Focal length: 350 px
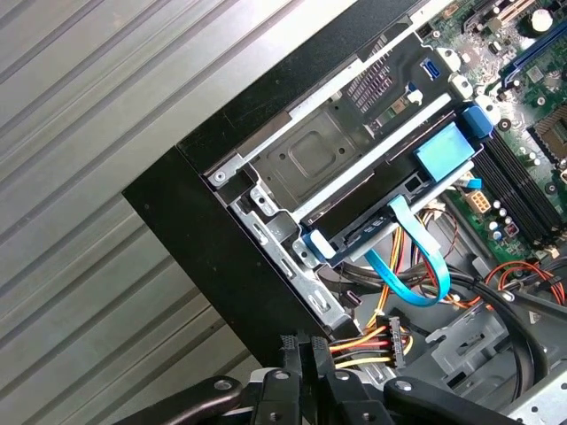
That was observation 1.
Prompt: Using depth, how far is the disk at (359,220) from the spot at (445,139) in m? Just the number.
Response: 0.062

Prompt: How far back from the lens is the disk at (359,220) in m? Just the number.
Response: 0.188

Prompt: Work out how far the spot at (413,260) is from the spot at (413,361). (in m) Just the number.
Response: 0.091

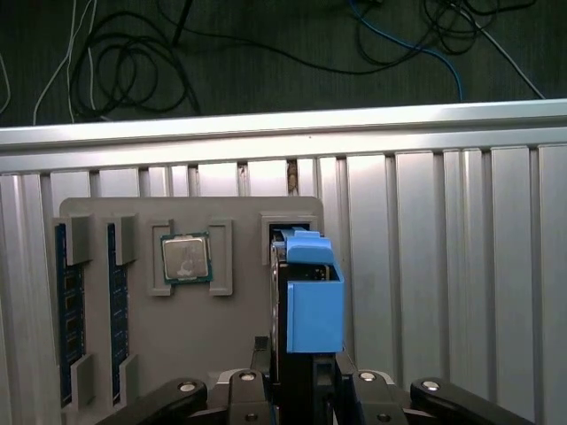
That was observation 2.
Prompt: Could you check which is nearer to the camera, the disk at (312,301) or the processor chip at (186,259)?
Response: disk

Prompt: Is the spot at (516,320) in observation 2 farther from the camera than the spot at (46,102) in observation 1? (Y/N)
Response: N

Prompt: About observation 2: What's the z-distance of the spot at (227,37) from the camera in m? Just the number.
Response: 1.102

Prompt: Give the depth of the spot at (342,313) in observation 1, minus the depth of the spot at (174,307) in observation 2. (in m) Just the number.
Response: -0.102

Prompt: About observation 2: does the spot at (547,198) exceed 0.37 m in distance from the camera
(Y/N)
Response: N

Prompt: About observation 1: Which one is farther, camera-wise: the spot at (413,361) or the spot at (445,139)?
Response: spot at (413,361)

